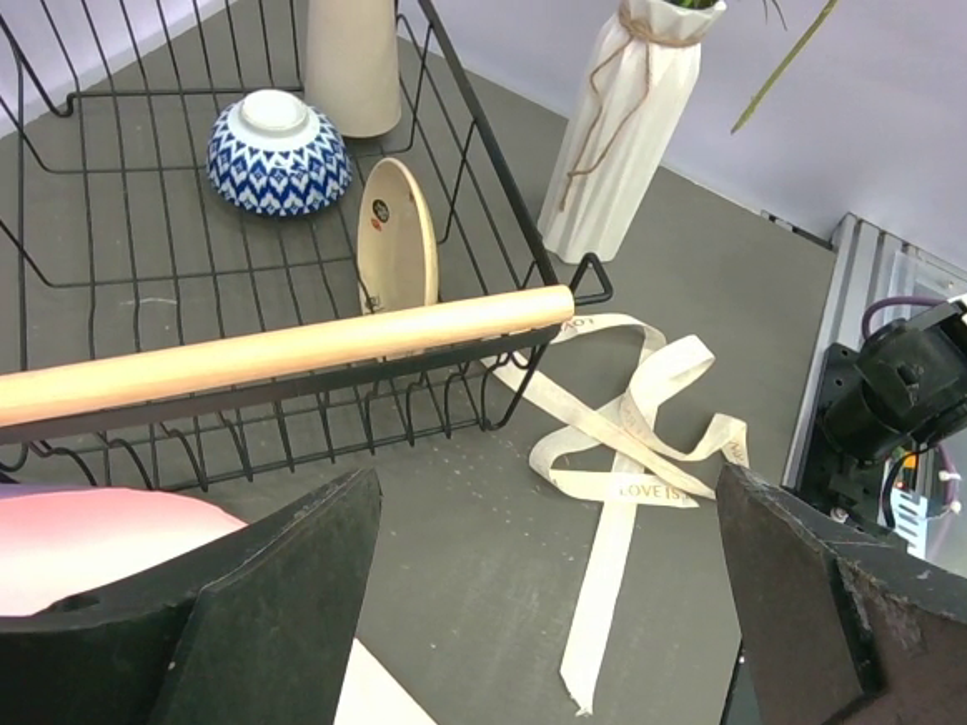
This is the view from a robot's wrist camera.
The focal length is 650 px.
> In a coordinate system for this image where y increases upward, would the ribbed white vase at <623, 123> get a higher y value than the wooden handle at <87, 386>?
Yes
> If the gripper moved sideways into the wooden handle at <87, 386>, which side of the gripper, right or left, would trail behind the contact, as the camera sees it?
Right
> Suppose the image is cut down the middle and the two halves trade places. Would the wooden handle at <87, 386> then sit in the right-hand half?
Yes
